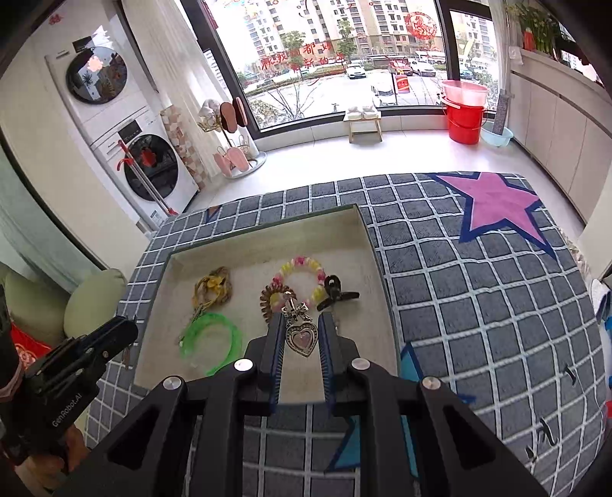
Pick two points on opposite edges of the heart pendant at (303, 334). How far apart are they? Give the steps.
Actual span ~ 1.9 cm
Endpoints: (293, 350), (311, 322)
Apparent span = sqrt((311 - 293)**2 + (350 - 322)**2) = 33 px
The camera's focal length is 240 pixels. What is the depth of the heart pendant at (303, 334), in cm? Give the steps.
Depth = focal length * actual span / apparent span = 240 * 1.9 / 33 = 13.8 cm
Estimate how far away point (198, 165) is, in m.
1.70
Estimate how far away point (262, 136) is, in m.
1.82
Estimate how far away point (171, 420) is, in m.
0.05
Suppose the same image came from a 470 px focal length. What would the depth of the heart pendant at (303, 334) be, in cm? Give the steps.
Depth = focal length * actual span / apparent span = 470 * 1.9 / 33 = 27.1 cm
